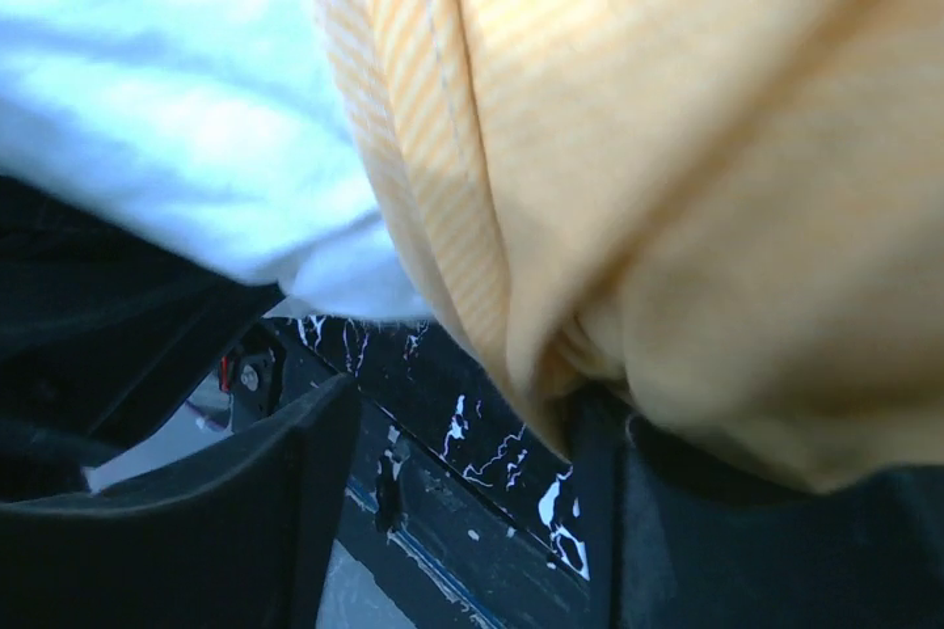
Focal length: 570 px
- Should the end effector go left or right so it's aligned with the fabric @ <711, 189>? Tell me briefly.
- Right!
